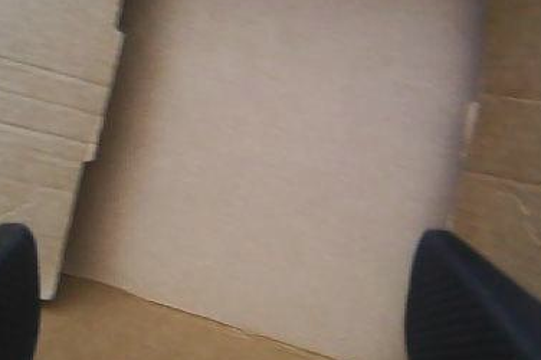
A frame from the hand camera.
<question>From the tips of the fingers, how far forward along the approach axis is the box @ 279,134 in m?</question>
<answer>0.197 meters</answer>
<question>For alignment with the box @ 279,134, would you move the gripper left or right?</question>
<answer>Right</answer>
